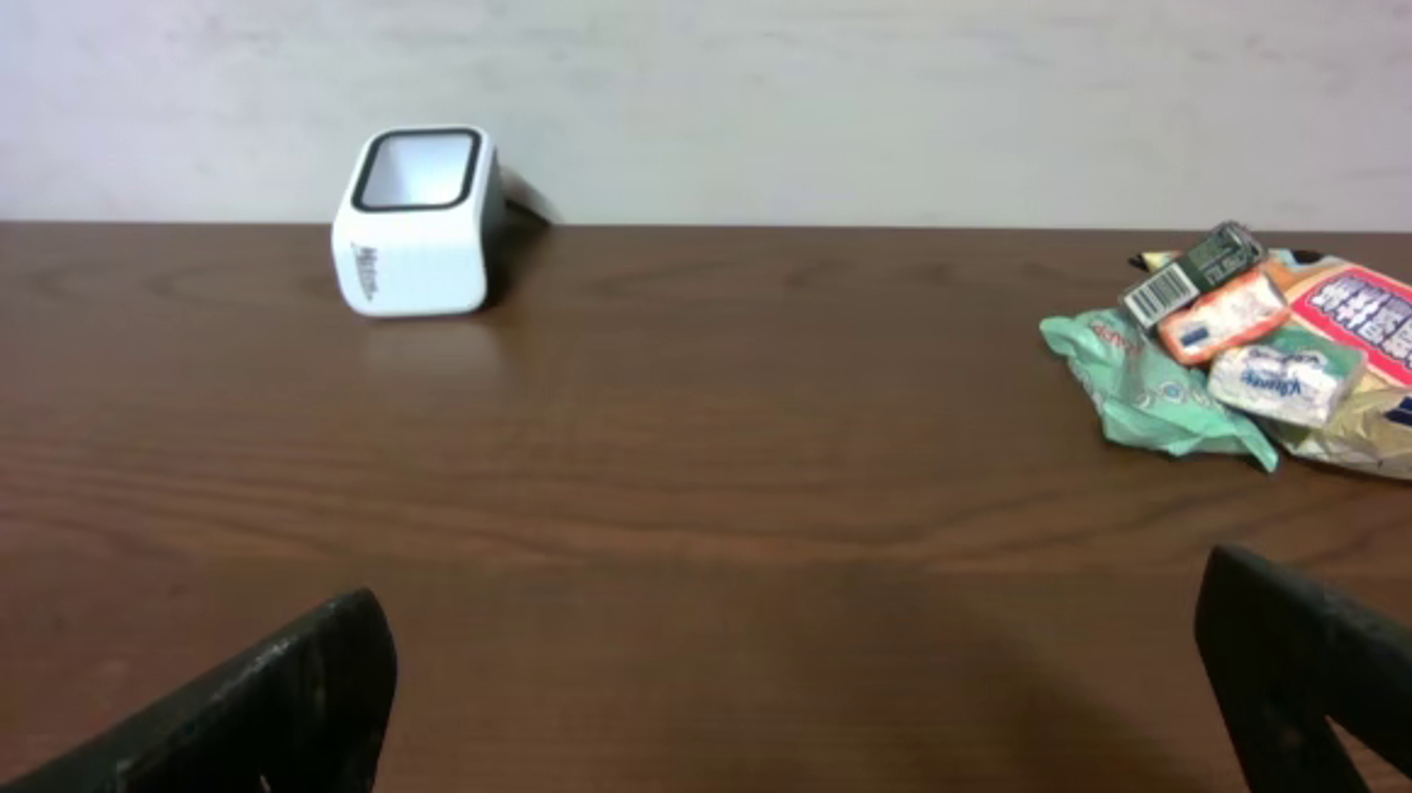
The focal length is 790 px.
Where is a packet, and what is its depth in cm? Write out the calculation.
Pixel: (1160, 414)
Opposite edges: (1121, 442), (1181, 366)
Apparent size = √((1181 - 1121)² + (442 - 366)²) = 97 px
Physical size ≈ 4.7 cm
Depth = focal length · physical size / apparent size = 790 · 4.7 / 97 = 38.3 cm
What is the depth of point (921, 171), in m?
0.588
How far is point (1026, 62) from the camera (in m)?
0.544
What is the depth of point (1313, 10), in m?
0.523
